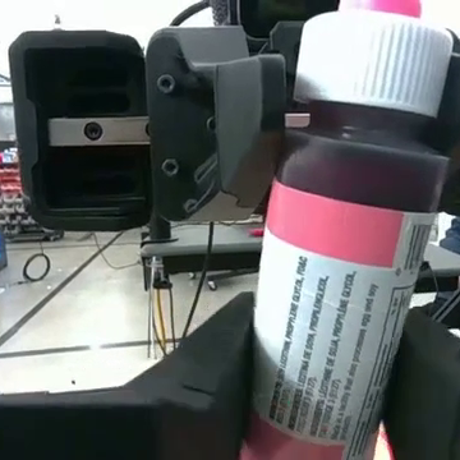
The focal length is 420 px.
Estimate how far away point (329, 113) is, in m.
0.070
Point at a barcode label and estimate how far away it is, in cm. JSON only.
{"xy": [421, 230], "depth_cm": 7.0}
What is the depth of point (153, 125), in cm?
12.3
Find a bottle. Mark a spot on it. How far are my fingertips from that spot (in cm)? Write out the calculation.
Where the fingertips would meet: at (311, 306), depth ≈ 11.0 cm
Bottle: at (359, 176), depth ≈ 6.4 cm
Ahead = object depth - fingertip depth = 6.4 - 11.0 = -4.6 cm
Right of the fingertips ≈ 0.3 cm
Down from the fingertips ≈ -2.8 cm
Straight-line distance = sqrt(ahead^2 + right^2 + down^2) = sqrt((-4.6)^2 + 0.3^2 + (-2.8)^2) = 5.4 cm
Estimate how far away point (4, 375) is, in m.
2.271
